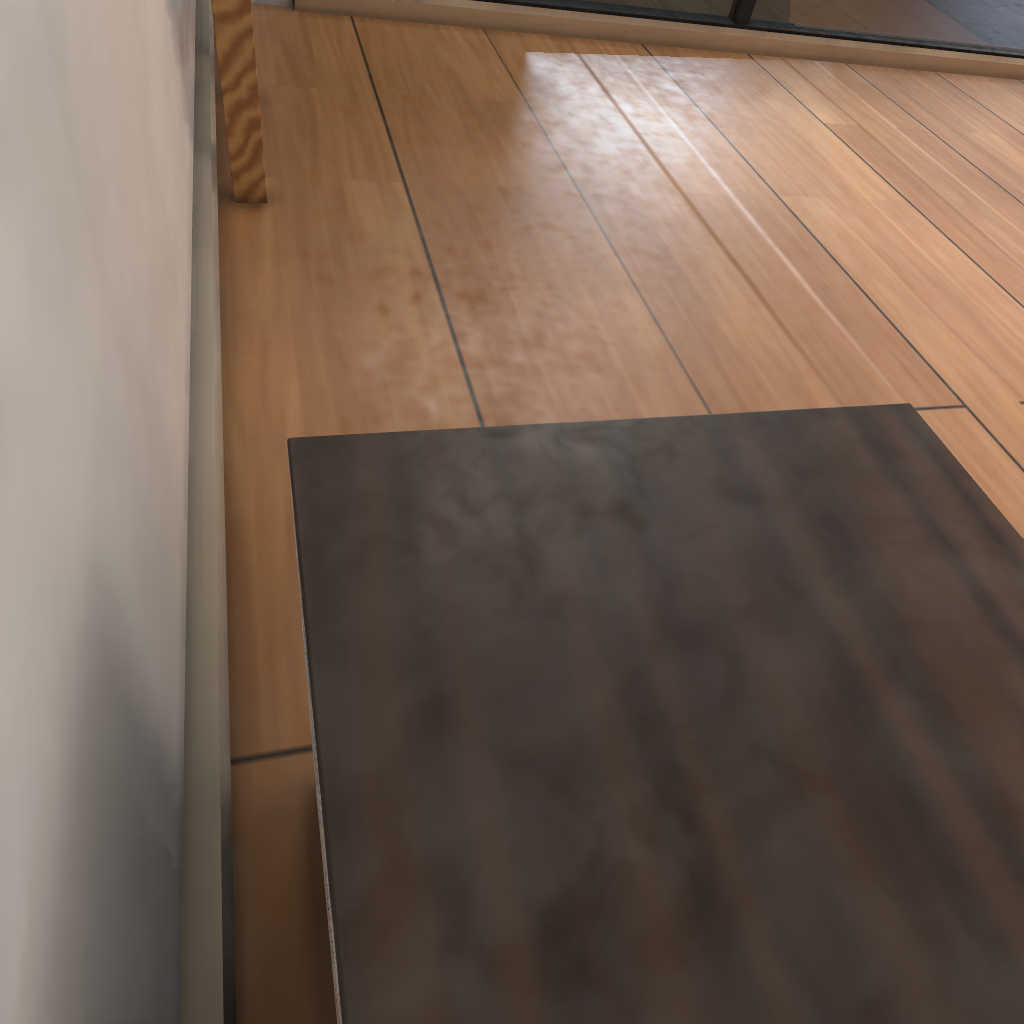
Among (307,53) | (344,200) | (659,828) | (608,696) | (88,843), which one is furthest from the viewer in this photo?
(307,53)

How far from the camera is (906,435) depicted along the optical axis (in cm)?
50.6

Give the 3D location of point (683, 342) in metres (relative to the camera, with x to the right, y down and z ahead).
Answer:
(0.311, -0.307, 1.382)

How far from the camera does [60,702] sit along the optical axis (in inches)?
13.77

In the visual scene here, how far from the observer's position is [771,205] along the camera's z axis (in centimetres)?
181.3

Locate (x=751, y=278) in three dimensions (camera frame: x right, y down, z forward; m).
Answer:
(0.494, -0.482, 1.573)

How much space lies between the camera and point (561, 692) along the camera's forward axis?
1.118 feet

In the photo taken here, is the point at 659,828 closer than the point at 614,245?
Yes

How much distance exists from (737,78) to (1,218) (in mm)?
2543

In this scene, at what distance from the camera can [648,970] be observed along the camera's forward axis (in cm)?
27.4

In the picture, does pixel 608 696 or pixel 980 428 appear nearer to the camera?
pixel 608 696

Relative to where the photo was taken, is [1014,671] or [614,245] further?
[614,245]

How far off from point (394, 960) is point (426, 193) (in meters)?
1.558

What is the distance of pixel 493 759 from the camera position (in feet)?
1.035

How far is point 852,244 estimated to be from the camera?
1749mm

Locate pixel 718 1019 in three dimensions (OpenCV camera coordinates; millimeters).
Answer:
(72, 178, 267)

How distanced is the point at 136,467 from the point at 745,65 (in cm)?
256.5

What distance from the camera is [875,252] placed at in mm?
1741

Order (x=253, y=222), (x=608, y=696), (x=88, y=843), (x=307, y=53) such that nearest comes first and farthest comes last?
(x=608, y=696) → (x=88, y=843) → (x=253, y=222) → (x=307, y=53)

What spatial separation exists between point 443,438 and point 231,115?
1.189m

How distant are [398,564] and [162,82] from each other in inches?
36.46

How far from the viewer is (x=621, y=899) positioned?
0.945 feet

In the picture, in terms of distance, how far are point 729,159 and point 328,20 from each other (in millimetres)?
1179
